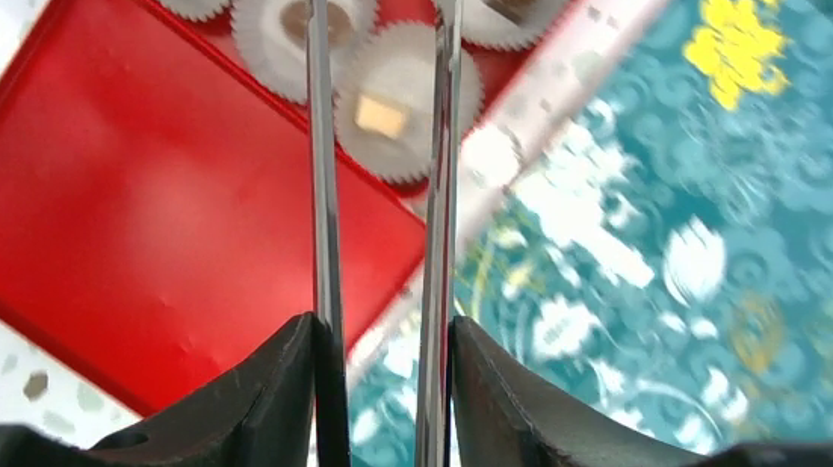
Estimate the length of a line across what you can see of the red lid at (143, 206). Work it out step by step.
Actual span ≈ 20.3 cm
Opposite edges: (46, 348), (236, 73)
Span in pixels = √((236 − 46)² + (348 − 73)²) = 334 px
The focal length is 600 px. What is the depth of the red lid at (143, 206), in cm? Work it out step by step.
Depth = focal length × actual span ÷ span in pixels = 600 × 20.3 ÷ 334 = 36.5 cm
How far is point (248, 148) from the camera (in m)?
0.339
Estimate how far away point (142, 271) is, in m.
0.352
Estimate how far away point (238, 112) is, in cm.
33.5
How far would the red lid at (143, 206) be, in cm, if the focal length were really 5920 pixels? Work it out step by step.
Depth = focal length × actual span ÷ span in pixels = 5920 × 20.3 ÷ 334 = 359.8 cm
